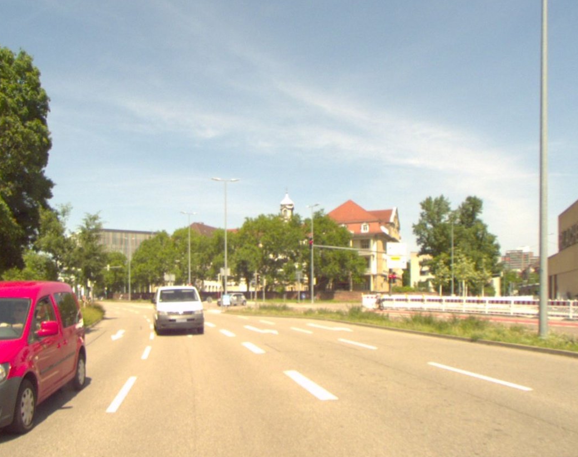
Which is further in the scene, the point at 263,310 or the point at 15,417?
the point at 263,310

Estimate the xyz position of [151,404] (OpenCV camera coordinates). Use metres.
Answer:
(-2.18, 2.71, 7.33)

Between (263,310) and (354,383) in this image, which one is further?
(263,310)

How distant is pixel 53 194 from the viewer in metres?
29.6

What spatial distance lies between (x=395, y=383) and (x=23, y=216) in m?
28.7

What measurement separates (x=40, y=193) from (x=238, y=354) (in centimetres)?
2095

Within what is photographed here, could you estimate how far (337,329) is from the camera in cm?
2155

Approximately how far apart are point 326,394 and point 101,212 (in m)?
26.4

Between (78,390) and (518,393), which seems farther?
(518,393)

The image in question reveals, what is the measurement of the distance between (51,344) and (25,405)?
845 mm

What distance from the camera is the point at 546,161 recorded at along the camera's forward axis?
14.9 meters

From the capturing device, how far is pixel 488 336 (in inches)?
626

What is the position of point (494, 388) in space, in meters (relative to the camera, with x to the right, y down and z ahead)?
(3.21, 2.62, 8.64)

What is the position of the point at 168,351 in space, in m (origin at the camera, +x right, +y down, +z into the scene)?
(-3.67, 3.63, 14.35)

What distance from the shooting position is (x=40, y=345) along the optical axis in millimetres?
5683

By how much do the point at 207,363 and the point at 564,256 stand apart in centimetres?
3885

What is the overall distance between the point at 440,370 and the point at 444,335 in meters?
6.34

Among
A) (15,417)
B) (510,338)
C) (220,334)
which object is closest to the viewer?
(15,417)

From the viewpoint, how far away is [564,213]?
44.1 m

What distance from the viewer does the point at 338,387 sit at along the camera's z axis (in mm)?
8822

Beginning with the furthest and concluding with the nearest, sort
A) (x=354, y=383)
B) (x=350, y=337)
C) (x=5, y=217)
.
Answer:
(x=5, y=217) > (x=350, y=337) > (x=354, y=383)

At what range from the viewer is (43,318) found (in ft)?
23.8

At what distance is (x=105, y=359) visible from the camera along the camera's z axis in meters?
12.5
